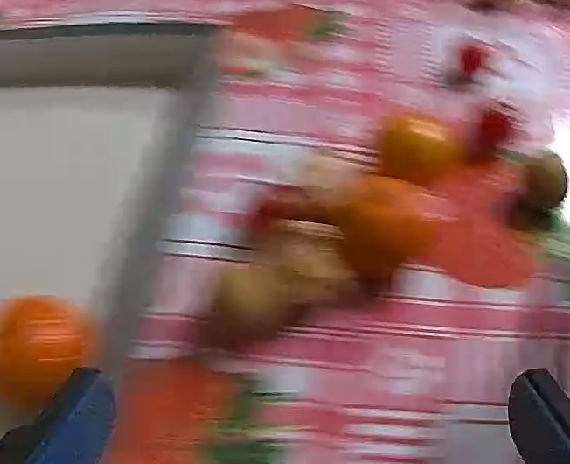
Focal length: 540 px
Input: Where along the depth axis is the spot at pixel x=449, y=340, counting from the camera?
(a) 179 mm
(b) 774 mm
(c) 475 mm
(d) 291 mm
Output: a
Input: Compare the depth of the spot at pixel x=452, y=122 and the spot at pixel x=81, y=242; which is closer to the camera?
(a) the spot at pixel x=452, y=122
(b) the spot at pixel x=81, y=242
Output: b
Input: Could you estimate how far the spot at pixel x=125, y=18 is from the camera?
(a) 334 mm
(b) 625 mm
(c) 1169 mm
(d) 2187 mm
Output: a
